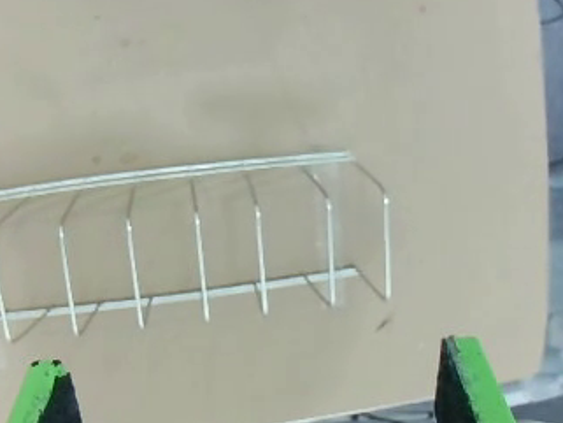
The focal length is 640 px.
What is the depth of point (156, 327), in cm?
45.6
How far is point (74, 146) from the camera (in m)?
0.422
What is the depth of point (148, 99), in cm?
42.2
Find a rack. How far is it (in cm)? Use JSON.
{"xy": [258, 229], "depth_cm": 44.5}
